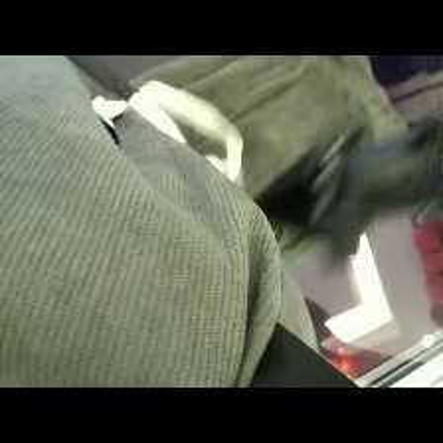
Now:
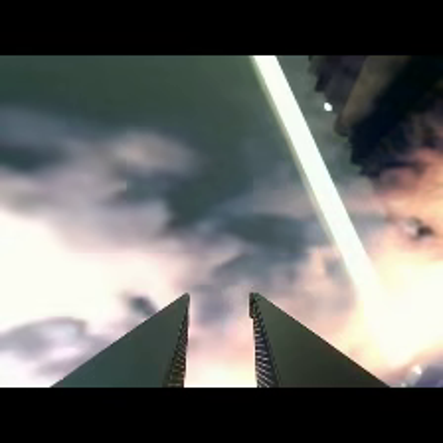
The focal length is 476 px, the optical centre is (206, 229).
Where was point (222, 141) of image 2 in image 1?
out of view
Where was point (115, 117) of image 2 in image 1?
out of view
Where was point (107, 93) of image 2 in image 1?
out of view
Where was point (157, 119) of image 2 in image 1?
out of view
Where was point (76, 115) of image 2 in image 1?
out of view
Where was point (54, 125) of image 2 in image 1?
out of view
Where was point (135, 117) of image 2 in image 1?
out of view
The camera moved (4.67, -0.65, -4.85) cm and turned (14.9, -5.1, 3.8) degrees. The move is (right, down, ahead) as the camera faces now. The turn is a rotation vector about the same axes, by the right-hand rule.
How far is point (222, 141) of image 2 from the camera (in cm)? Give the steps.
Match in image 1: out of view, so can't triangulate
Depth ≈ 60.7 cm
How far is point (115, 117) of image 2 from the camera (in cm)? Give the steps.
Match in image 1: out of view, so can't triangulate
Depth ≈ 56.5 cm
